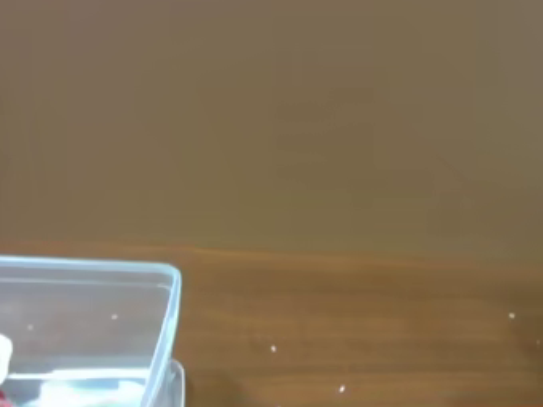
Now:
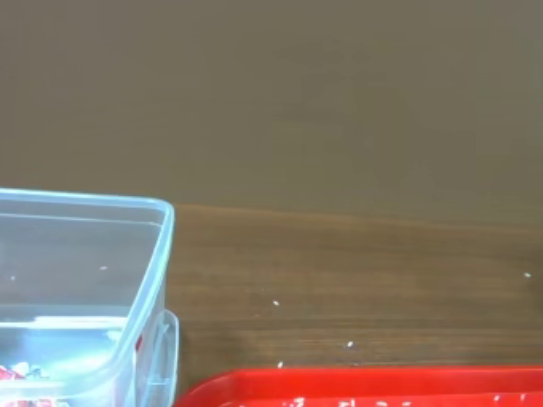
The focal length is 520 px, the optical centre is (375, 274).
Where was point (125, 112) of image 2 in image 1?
[133, 167]
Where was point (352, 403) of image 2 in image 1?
out of view
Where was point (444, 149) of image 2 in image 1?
[433, 195]
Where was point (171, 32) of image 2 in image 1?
[177, 95]
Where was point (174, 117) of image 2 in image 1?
[179, 170]
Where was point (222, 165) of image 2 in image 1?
[224, 213]
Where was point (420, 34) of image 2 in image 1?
[408, 92]
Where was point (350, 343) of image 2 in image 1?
[342, 388]
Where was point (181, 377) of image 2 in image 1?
out of view
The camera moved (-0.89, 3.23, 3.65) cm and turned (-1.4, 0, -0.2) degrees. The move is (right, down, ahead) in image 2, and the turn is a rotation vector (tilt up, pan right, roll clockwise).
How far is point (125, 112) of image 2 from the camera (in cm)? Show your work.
Same point in image 1: (133, 167)
Lens distortion: small
With the camera's turn undone = (133, 167) rotated by (1.4, 0, 0.2) degrees = (132, 153)
Shift in y = 153 − 112 = 41 px
Pixels from centre = 153 − 274 = -121 px
Depth = (focal length × move down − pixels from centre × move ahead) / shift = (520 × 3.23 − (-121) × 3.65) / 41 = (1679.6 − (-441.65)) / 41 = 2121.25 / 41 = 51.7 cm
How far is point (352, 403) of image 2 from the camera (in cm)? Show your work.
Same point in image 1: out of view, so can't triangulate
Depth by eye ≈ 34.9 cm
